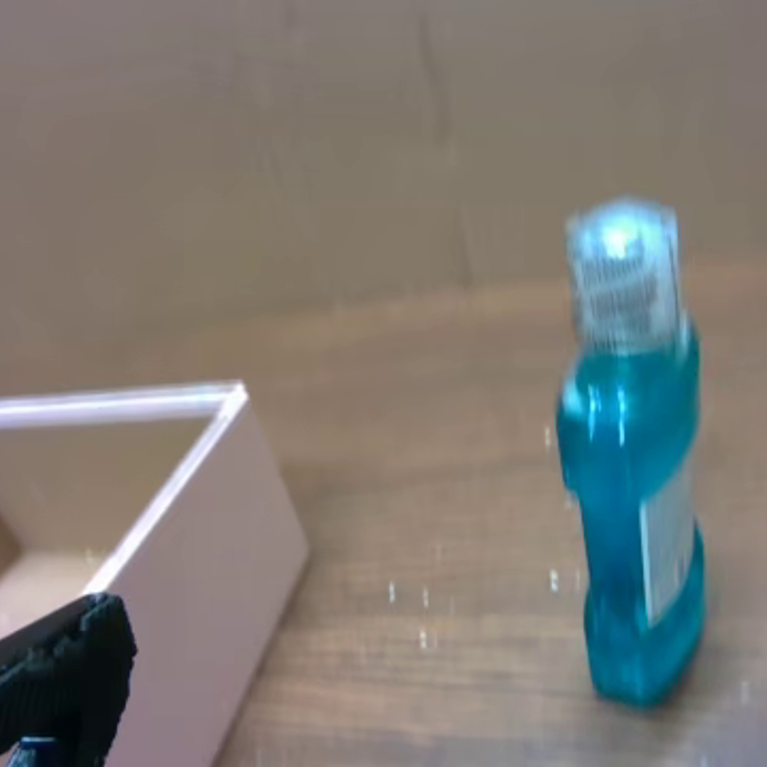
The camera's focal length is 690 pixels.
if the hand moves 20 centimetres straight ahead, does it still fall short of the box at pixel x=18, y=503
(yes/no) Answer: yes
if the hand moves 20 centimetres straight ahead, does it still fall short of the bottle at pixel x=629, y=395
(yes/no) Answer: no
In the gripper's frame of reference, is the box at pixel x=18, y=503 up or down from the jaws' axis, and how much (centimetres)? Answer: down 14.6 centimetres
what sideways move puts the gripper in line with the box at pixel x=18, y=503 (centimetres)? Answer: left 23.9 centimetres
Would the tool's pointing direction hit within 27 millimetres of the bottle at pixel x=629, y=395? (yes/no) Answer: no
